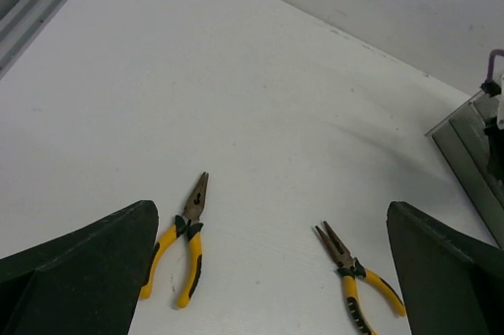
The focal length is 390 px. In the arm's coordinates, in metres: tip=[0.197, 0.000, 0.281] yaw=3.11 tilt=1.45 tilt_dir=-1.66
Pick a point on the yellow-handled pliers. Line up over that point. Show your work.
Yellow-handled pliers: pixel (350, 269)
Spot straight below the gripper: (163, 328)
Gap right in the picture ≈ 0.222 m
Gap up in the picture ≈ 0.082 m
Picture right, in the arm's axes = (cos(yaw), sin(yaw)) = (cos(3.11), sin(3.11)) = (-1.000, 0.032)
Picture up, in the arm's axes = (-sin(yaw), cos(yaw)) = (-0.032, -1.000)
Move = gap right × picture right + gap up × picture up = 0.222 × (-1.000, 0.032) + 0.082 × (-0.032, -1.000) = (-0.225, -0.075) m
Goal = tip + move = (0.197, 0.000) + (-0.225, -0.075) = (-0.028, -0.075) m
Length of the move = √((-0.225)² + (-0.075)²) = 0.237 m
Lined up to begin with (within 0.02 m)? 0.237 ≥ 0.02, so no
